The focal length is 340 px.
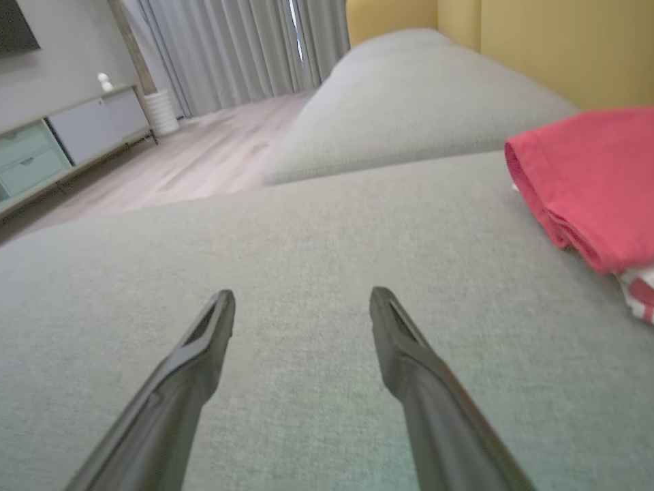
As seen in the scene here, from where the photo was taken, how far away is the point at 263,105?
10.756 feet

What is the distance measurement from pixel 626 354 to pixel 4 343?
16.25 inches

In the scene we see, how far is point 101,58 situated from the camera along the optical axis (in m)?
2.738

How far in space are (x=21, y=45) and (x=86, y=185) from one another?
0.943 metres

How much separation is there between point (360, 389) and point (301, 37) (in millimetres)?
3741

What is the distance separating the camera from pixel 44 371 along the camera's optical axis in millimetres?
208

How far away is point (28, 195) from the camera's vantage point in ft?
5.752

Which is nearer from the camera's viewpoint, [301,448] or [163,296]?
[301,448]

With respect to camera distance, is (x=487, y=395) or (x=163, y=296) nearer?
(x=487, y=395)

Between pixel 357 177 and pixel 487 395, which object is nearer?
pixel 487 395

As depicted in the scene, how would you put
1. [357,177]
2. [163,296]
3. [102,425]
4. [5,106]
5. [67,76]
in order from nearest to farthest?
1. [102,425]
2. [163,296]
3. [357,177]
4. [5,106]
5. [67,76]

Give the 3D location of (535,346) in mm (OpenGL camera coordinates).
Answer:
(99, -48, -164)

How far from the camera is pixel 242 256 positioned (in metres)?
0.272

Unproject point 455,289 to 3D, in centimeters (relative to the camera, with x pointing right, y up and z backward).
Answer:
(7.5, -2.6, -20.2)

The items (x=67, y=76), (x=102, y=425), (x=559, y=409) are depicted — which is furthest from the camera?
(x=67, y=76)

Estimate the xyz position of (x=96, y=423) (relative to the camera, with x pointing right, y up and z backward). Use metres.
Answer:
(-0.130, -0.101, -0.169)

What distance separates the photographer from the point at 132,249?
1.088 feet

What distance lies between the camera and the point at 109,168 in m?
2.512

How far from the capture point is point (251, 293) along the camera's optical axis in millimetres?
230

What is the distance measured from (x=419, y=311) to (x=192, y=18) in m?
4.093

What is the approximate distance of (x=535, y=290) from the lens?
0.192 m

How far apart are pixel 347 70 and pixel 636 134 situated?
114.7 cm

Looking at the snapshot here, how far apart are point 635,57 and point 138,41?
12.737 ft
